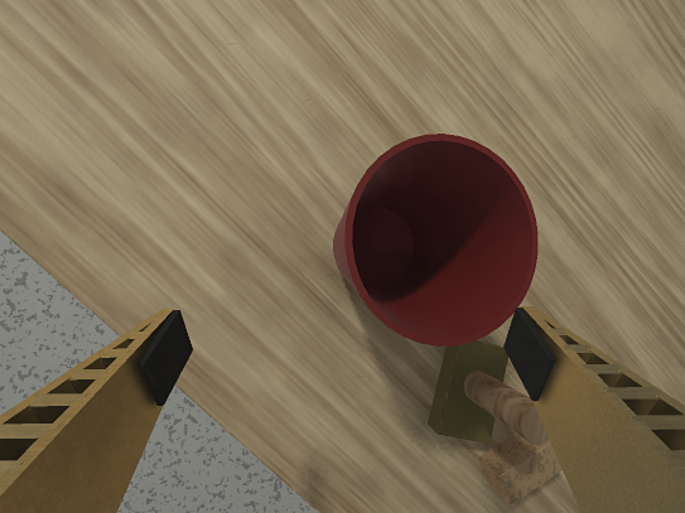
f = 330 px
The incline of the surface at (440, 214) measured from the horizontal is 83°.
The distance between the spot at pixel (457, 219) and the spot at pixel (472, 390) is 121 millimeters.
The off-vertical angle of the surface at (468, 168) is 8°.
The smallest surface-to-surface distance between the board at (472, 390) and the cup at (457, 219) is 55 millimeters.
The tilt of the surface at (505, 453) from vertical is 0°.
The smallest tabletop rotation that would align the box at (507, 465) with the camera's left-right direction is 22°.
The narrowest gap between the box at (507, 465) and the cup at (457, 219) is 145 millimeters.
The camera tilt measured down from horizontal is 79°.
